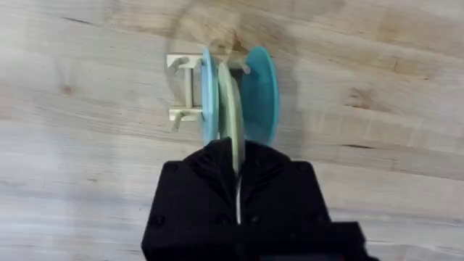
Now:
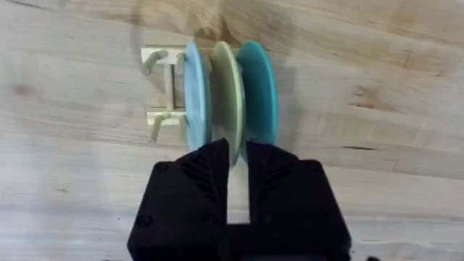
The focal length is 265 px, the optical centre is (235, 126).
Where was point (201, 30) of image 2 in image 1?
[216, 40]
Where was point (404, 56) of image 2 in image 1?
[392, 61]
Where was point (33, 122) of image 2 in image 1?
[75, 117]
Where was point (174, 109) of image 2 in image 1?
[192, 107]
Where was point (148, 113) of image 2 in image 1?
[171, 110]
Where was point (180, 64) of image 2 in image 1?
[198, 68]
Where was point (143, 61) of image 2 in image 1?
[168, 66]
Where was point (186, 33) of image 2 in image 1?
[204, 43]
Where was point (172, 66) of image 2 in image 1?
[191, 70]
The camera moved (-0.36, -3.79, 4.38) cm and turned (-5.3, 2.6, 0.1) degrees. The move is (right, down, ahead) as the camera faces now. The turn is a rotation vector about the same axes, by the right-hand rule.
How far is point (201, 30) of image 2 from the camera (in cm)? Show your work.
Match in image 1: (216, 40)
Lens distortion: small
Without the rotation = (216, 40) rotated by (5.3, -2.6, -0.1) degrees = (203, 12)
Disparity in y = 12 - 30 = -18 px
Pixels from centre = 12 - 126 = -114 px
Depth = (focal length * move down - pixels from centre * move ahead) / disparity = (265 * (-3.79) - (-114) * 4.38) / (-18) = (-1004.35 - (-499.32)) / (-18) = -505.03 / (-18) = 28.1 cm
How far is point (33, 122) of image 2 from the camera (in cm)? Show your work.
Match in image 1: (75, 117)
Lens distortion: small
Without the rotation = (75, 117) rotated by (5.3, -2.6, -0.1) degrees = (57, 92)
Disparity in y = 92 - 122 = -30 px
Pixels from centre = 92 - 126 = -34 px
Depth = (focal length * move down - pixels from centre * move ahead) / disparity = (265 * (-3.79) - (-34) * 4.38) / (-30) = (-1004.35 - (-148.92)) / (-30) = -855.43 / (-30) = 28.5 cm
